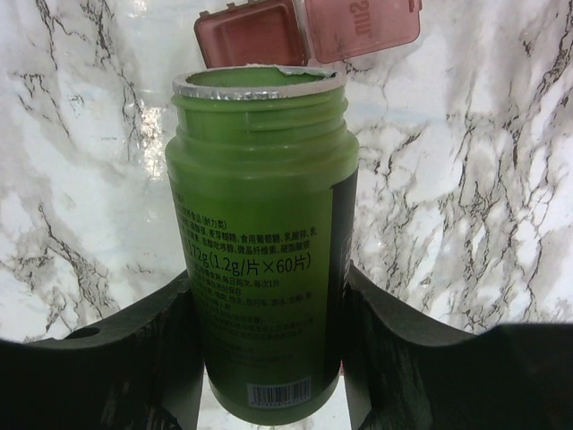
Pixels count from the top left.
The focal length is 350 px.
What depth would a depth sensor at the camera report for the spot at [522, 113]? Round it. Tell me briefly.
0.17 m from the camera.
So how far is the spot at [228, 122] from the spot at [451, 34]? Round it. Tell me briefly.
Estimated: 0.13 m.
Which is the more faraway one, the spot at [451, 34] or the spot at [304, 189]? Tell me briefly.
The spot at [451, 34] is the farther one.
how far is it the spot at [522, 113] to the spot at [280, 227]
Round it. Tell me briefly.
~0.16 m
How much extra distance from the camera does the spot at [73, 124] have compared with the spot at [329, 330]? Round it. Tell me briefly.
Looks like 0.06 m.
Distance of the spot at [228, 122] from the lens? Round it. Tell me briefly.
Depth: 0.07 m.
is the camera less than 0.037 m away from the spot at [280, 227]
no
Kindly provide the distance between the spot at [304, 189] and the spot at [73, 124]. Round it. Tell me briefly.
About 0.14 m, straight-line.
